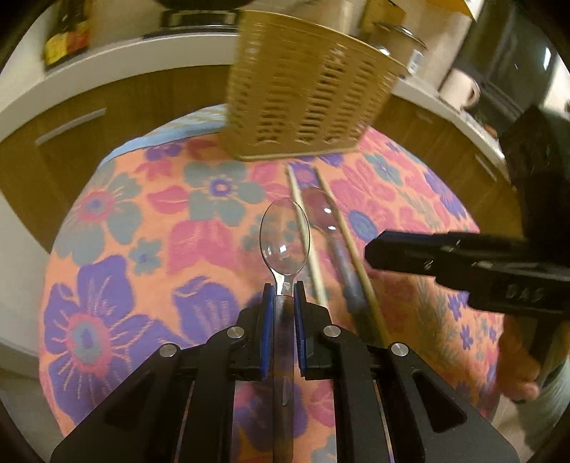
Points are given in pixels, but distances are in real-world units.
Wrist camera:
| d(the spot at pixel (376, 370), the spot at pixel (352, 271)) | 4.2 inches. |
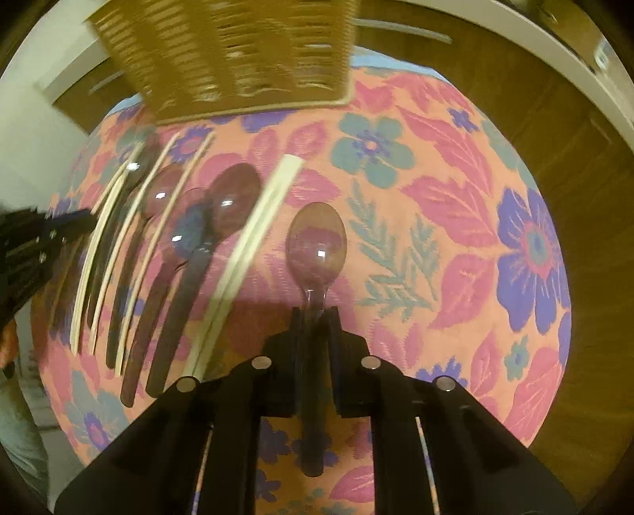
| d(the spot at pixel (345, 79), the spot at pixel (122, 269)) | 8.5 inches. |
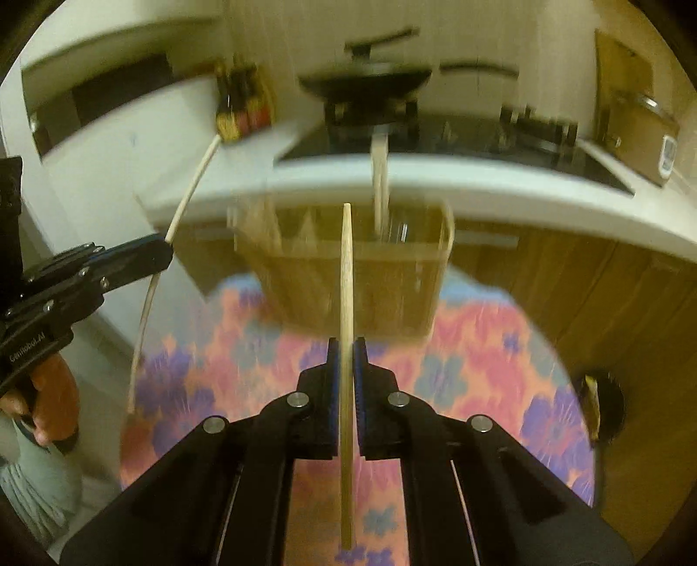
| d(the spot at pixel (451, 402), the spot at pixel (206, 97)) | 37.6 inches. |
